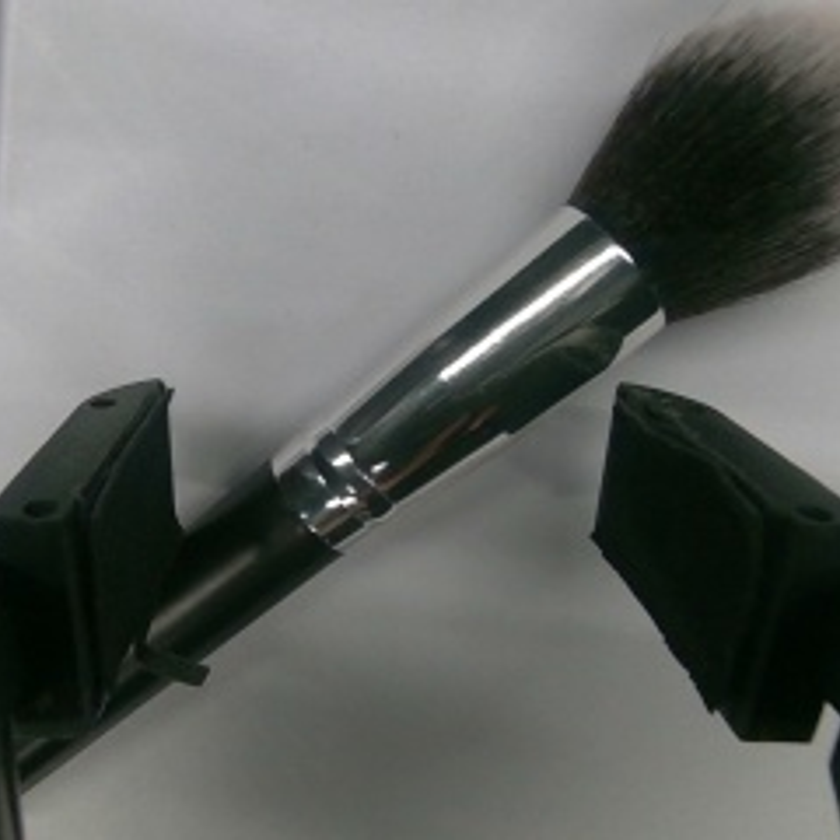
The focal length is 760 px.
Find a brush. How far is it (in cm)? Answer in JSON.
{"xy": [743, 176], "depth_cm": 8.4}
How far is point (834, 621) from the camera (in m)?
0.068
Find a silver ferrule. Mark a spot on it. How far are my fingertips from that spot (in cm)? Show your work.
Where the fingertips would meet: at (387, 464), depth ≈ 11.2 cm
Silver ferrule: at (561, 313), depth ≈ 9.3 cm
Forward = object depth - fingertip depth = 9.3 - 11.2 = -1.9 cm
Right of the fingertips ≈ 2.0 cm
Down from the fingertips ≈ -2.0 cm
Distance = sqrt(forward^2 + right^2 + down^2) = sqrt((-1.9)^2 + 2.0^2 + (-2.0)^2) = 3.4 cm
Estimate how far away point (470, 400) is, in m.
0.095
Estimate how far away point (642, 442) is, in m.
0.087
